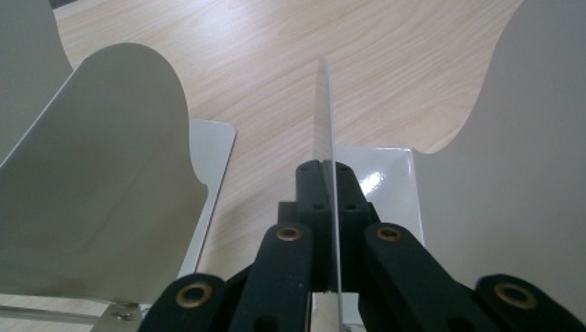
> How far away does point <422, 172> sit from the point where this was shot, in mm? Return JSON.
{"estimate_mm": 250}
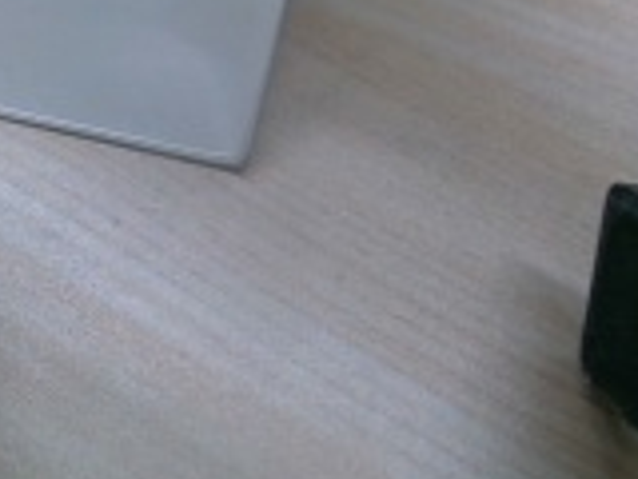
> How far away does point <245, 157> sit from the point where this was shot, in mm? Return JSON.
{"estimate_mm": 117}
